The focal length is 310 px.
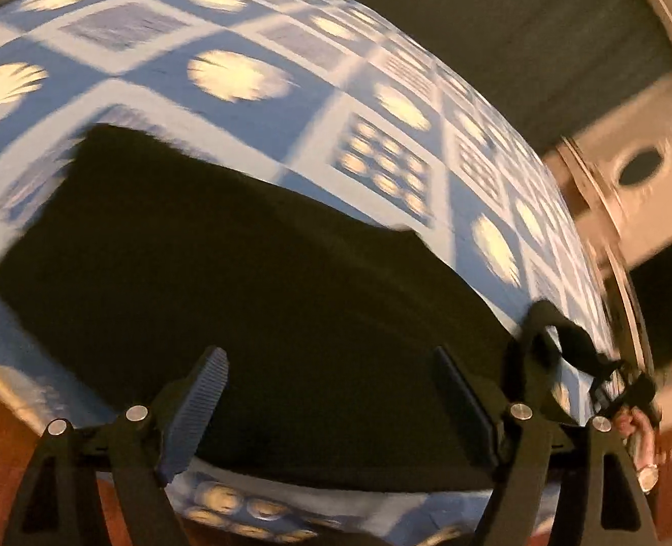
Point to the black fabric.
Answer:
(567, 333)

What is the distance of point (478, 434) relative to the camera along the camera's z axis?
0.238 feet

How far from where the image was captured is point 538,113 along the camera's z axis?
2.286 meters

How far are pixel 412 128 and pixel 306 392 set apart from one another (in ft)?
1.589

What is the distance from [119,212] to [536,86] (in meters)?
3.307

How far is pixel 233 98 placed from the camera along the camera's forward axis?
0.294m

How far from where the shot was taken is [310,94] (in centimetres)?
37.9

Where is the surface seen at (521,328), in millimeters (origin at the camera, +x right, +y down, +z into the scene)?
(276, 84, 398)

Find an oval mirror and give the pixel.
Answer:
(638,168)

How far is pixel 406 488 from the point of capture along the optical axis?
7.81 inches

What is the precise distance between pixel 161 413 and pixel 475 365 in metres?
0.301

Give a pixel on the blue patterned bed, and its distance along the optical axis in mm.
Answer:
[237, 79], 315 mm

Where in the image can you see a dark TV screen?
(669, 303)

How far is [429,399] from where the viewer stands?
0.234 meters

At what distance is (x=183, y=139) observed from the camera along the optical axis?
23.5 centimetres

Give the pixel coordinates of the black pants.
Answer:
(247, 272)

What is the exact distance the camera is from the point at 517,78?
6.935 feet

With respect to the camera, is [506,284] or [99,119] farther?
[506,284]

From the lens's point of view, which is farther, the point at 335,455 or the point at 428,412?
the point at 428,412

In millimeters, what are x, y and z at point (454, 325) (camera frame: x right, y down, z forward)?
(117, 52, 290)

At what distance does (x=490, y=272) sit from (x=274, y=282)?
0.334m

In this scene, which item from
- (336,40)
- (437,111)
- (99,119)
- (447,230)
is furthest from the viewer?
(437,111)
